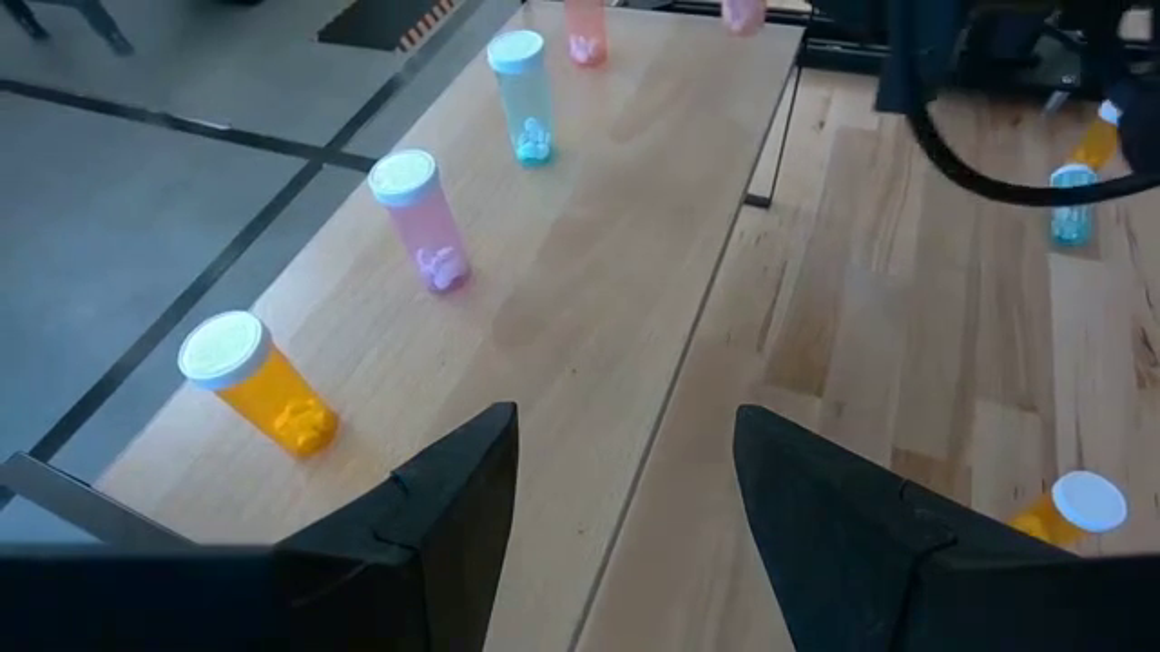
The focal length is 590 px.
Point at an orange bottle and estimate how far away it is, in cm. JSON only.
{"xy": [231, 361], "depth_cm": 17.8}
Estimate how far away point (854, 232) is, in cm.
45.7
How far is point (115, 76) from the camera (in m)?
2.483
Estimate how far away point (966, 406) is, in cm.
36.5
